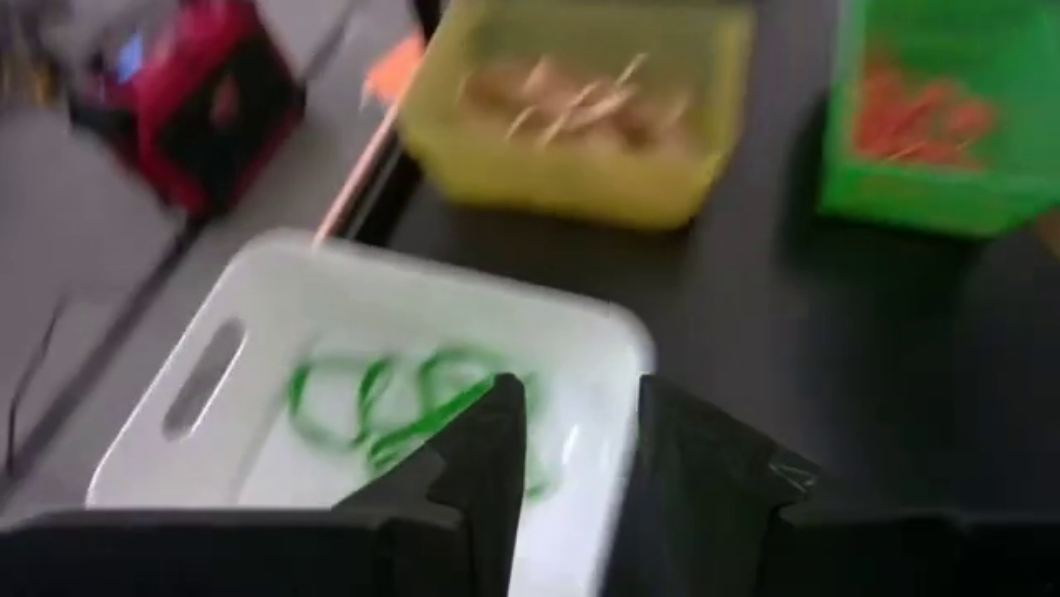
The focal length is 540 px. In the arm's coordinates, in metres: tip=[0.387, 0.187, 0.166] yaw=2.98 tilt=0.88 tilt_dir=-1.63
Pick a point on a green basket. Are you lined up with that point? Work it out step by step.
Green basket: pixel (981, 42)
Spot straight below the gripper: (601, 515)
Gap right in the image ≈ 0.255 m
Gap up in the image ≈ 0.270 m
Image right, in the arm's axes = (cos(yaw), sin(yaw)) = (cos(2.98), sin(2.98)) = (-0.987, 0.161)
Image up, in the arm's axes = (-sin(yaw), cos(yaw)) = (-0.161, -0.987)
Move = gap right × image right + gap up × image up = 0.255 × (-0.987, 0.161) + 0.270 × (-0.161, -0.987) = (-0.295, -0.225) m
Goal = tip + move = (0.387, 0.187) + (-0.295, -0.225) = (0.092, -0.038) m
Length of the move = √((-0.295)² + (-0.225)²) = 0.371 m
Lined up (within 0.02 m)? 0.371 ≥ 0.02, so no
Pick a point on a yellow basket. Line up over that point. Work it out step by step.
Yellow basket: pixel (631, 189)
Spot straight below the gripper: (601, 515)
Gap right in the image ≈ 0.028 m
Gap up in the image ≈ 0.171 m
Image right, in the arm's axes = (cos(yaw), sin(yaw)) = (cos(2.98), sin(2.98)) = (-0.987, 0.161)
Image up, in the arm's axes = (-sin(yaw), cos(yaw)) = (-0.161, -0.987)
Move = gap right × image right + gap up × image up = 0.028 × (-0.987, 0.161) + 0.171 × (-0.161, -0.987) = (-0.055, -0.164) m
Goal = tip + move = (0.387, 0.187) + (-0.055, -0.164) = (0.332, 0.023) m
Length of the move = √((-0.055)² + (-0.164)²) = 0.173 m
Lined up before moving (within 0.02 m)? 0.173 ≥ 0.02, so no
